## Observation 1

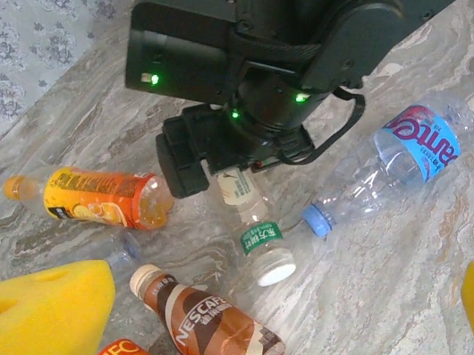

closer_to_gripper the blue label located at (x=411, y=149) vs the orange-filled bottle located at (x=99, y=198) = the blue label
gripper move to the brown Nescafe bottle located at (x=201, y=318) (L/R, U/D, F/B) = 6.9cm left / 18.0cm down / 13.1cm forward
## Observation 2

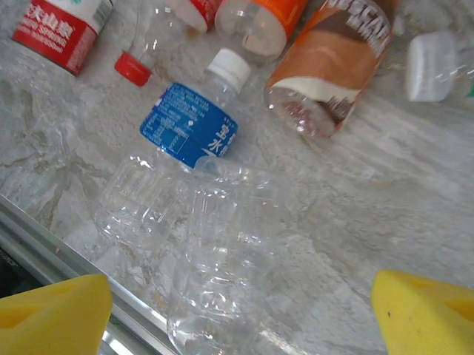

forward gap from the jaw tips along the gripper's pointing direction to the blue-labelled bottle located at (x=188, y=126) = 12.4cm
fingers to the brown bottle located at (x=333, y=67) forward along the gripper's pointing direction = 11.1cm
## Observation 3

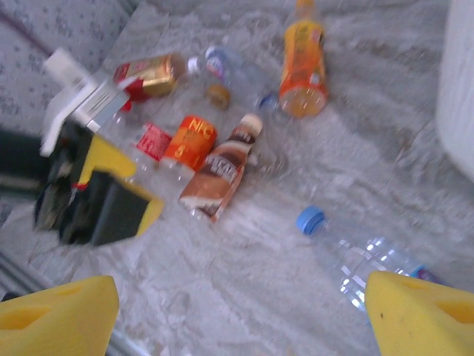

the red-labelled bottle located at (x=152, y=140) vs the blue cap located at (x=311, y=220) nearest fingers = the blue cap
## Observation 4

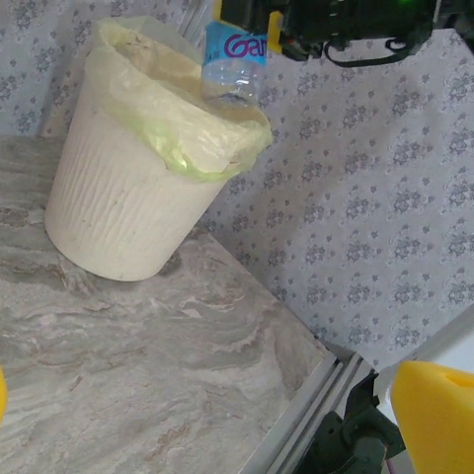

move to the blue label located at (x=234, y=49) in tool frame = 4.0cm right / 7.5cm up / 40.0cm forward
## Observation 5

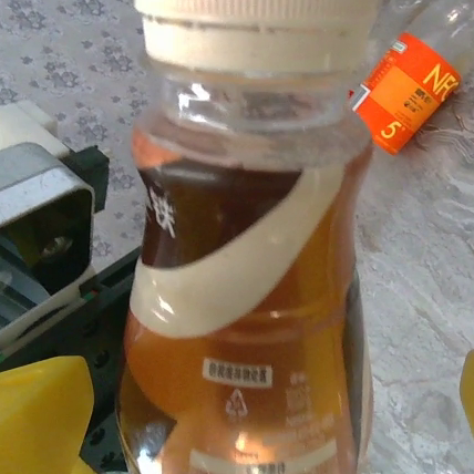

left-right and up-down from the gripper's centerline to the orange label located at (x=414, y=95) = 10.5cm right / 1.4cm up
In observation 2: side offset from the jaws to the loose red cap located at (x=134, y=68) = 9.1cm left
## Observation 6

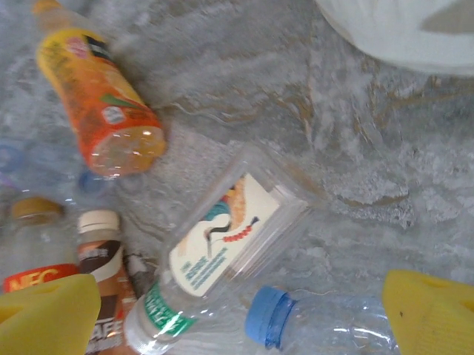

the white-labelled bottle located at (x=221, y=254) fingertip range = 6.3cm
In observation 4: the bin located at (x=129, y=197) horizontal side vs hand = left
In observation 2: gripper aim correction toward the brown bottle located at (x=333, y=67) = 5.6cm right / 5.9cm up
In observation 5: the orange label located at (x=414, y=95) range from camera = 31.5cm
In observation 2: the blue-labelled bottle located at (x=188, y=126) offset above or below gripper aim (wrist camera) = 1.9cm up
